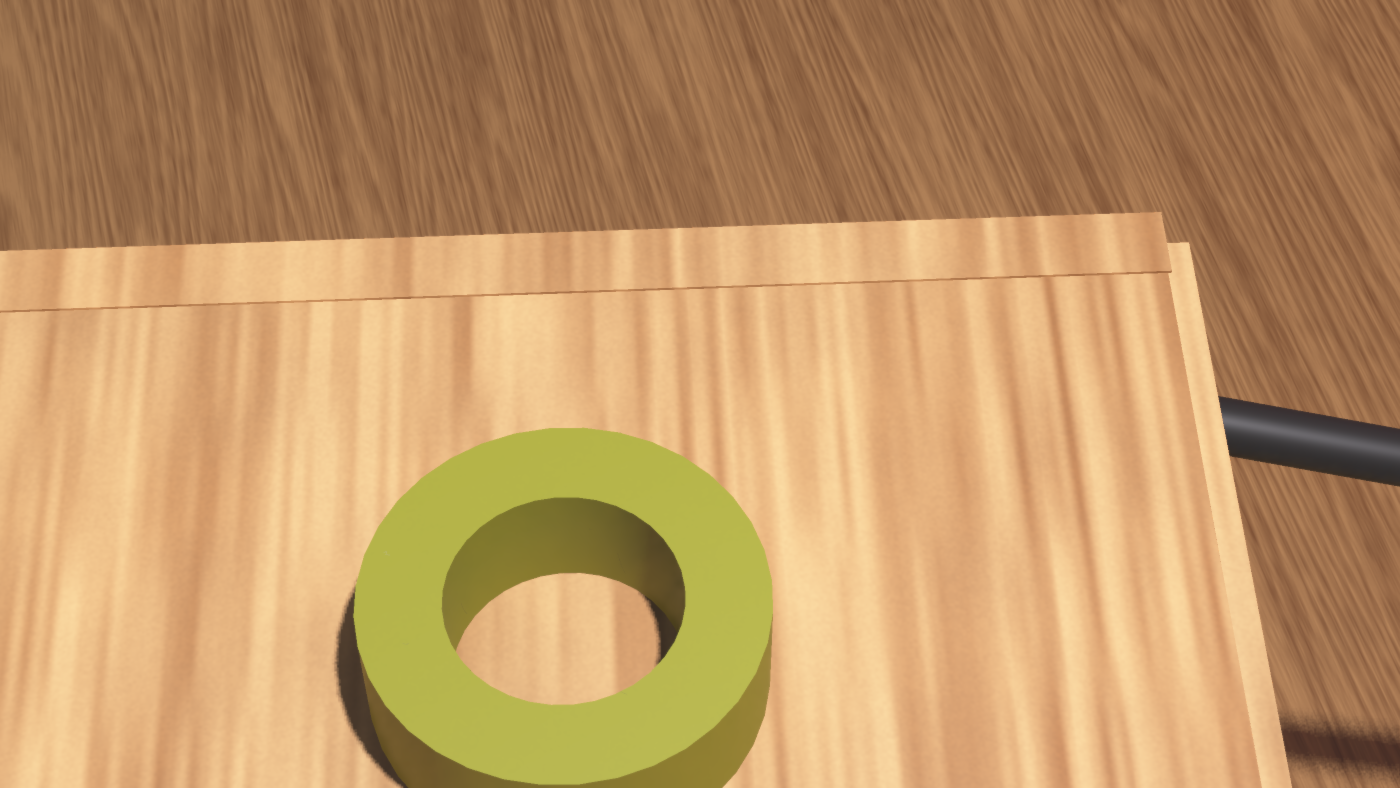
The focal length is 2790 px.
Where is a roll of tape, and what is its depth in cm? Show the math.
Position in the image: (550, 529)
Opposite edges: (354, 608), (772, 608)
Span in pixels = 772 − 354 = 418 px
True span ≈ 5.5 cm
Distance from the camera = focal length × true span / span in pixels = 2790 × 5.5 / 418 = 36.7 cm
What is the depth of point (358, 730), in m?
0.376
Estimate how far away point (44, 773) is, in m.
0.372
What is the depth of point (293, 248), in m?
0.424
